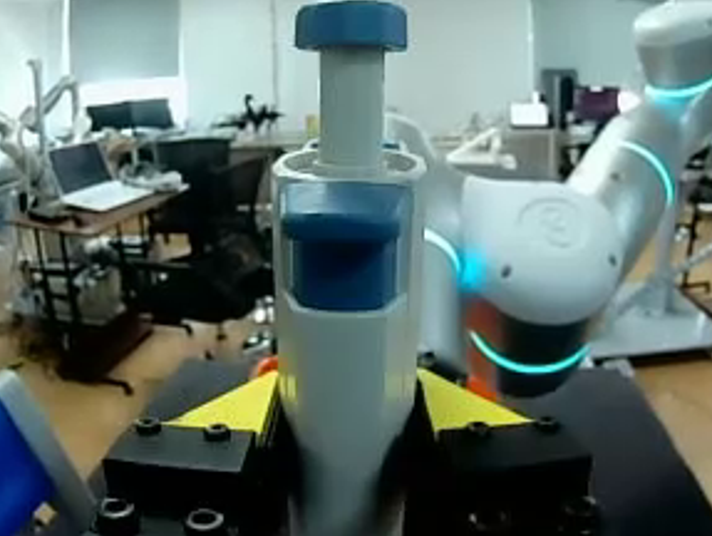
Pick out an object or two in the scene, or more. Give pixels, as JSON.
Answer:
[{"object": "pipette", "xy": [343, 353]}]

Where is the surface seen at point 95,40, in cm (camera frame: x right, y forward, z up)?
(-296.5, 502.4, 246.6)

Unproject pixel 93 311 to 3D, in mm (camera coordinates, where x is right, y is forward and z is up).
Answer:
(-1295, 2395, -256)

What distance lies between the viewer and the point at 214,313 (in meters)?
1.733

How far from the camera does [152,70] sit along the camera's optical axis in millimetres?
5111

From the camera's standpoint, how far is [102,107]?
5.142 metres

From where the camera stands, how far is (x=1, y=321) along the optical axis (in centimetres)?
253.0

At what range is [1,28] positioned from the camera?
4.279 metres

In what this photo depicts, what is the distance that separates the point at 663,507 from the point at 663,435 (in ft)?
0.447

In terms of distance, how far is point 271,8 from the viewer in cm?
479.0

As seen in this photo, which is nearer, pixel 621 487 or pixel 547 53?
pixel 621 487

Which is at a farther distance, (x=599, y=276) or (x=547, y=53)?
(x=547, y=53)

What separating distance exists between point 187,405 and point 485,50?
487.4cm

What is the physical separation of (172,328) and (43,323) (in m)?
0.777

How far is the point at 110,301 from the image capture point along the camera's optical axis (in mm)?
2451

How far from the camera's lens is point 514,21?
4.629 metres

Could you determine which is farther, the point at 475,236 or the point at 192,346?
the point at 192,346

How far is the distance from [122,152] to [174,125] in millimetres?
662
